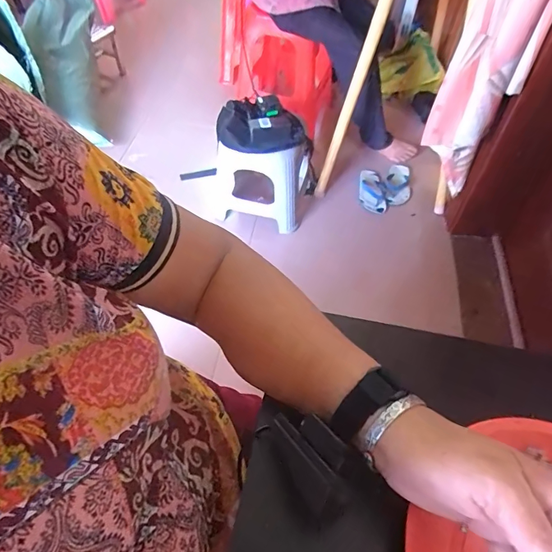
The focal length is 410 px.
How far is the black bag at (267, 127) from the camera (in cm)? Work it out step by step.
Edges: (216, 133), (301, 122)
Real size ≈ 27.2 cm
Size in pixels = √((301 - 216)² + (133 - 122)²) = 86 px
Depth = focal length × real size / size in pixels = 410 × 27.2 / 86 = 129.7 cm
